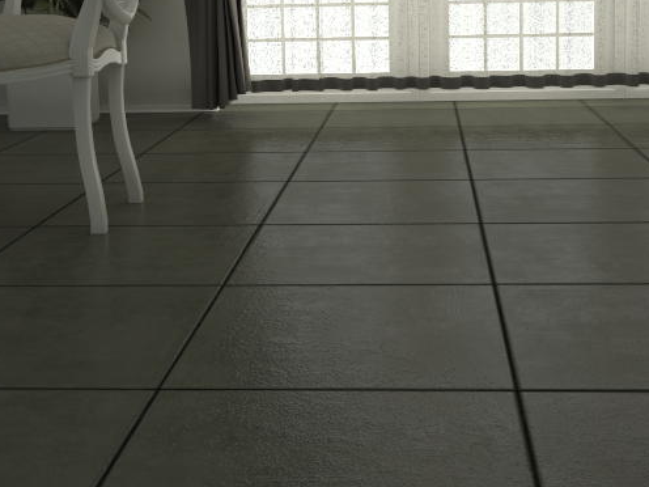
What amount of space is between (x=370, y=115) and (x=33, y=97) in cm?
149

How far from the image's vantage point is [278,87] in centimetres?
540

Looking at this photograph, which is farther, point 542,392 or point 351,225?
point 351,225

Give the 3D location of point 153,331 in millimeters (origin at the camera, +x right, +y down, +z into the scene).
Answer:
(-325, 166, 2243)

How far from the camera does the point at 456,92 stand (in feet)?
18.5

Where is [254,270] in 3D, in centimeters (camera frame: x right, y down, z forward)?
(-16, 6, 266)

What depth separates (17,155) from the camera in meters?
4.37

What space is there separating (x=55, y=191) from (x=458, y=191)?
126 cm

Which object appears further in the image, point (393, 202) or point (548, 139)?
point (548, 139)

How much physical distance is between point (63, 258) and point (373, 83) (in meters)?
2.76

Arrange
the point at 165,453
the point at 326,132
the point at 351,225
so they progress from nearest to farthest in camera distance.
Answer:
the point at 165,453, the point at 351,225, the point at 326,132

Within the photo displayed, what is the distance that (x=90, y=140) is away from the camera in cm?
304

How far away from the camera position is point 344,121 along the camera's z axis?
506cm

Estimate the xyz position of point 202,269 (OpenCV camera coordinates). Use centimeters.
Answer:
(-28, 6, 268)

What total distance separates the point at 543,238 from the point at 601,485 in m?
1.36

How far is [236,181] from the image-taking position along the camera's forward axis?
3734mm

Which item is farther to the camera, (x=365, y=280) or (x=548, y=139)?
(x=548, y=139)

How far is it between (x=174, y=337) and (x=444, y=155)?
2097 millimetres

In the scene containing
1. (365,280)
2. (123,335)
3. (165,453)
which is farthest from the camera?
(365,280)

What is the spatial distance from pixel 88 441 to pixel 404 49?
3829mm

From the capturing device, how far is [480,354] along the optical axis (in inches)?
81.5

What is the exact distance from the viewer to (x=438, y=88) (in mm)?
5667

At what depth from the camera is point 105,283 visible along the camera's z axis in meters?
2.59
